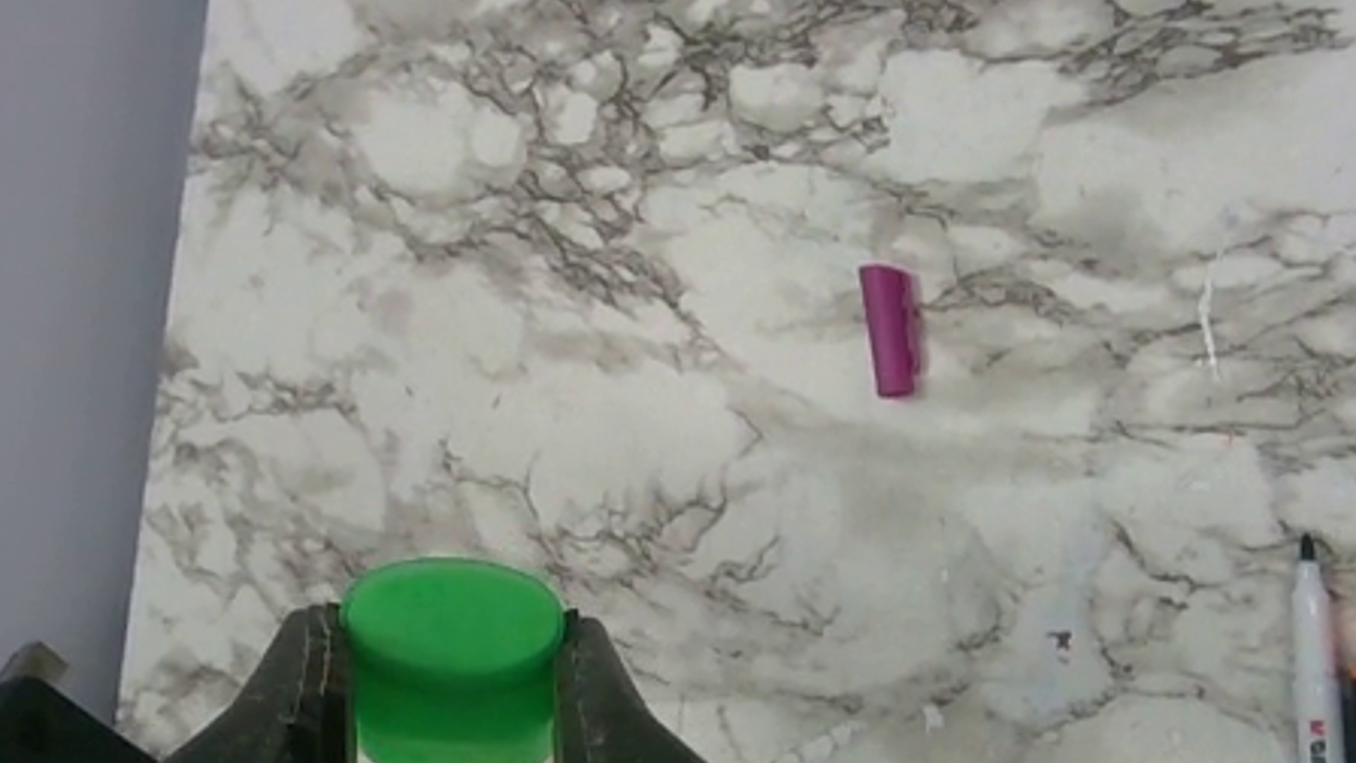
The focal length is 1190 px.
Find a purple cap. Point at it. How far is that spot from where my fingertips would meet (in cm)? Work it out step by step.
Where the fingertips would meet: pixel (461, 646), depth ~ 14.9 cm
Purple cap: pixel (885, 286), depth ~ 36.7 cm
Forward = object depth - fingertip depth = 36.7 - 14.9 = 21.8 cm
Right of the fingertips ~ 12.3 cm
Down from the fingertips ~ -8.3 cm
Total distance = sqrt(forward**2 + right**2 + down**2) = sqrt(21.8**2 + 12.3**2 + (-8.3)**2) = 26.4 cm
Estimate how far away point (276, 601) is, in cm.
60.2
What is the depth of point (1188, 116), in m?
0.32
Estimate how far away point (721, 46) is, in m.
0.42
